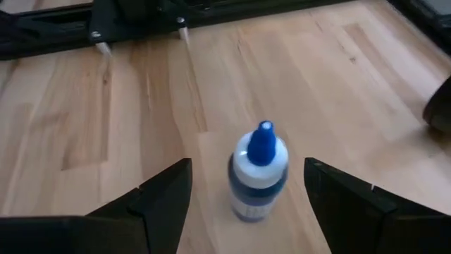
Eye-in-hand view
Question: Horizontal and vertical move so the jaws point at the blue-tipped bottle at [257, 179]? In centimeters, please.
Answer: Right: 0.3 cm, down: 0.8 cm

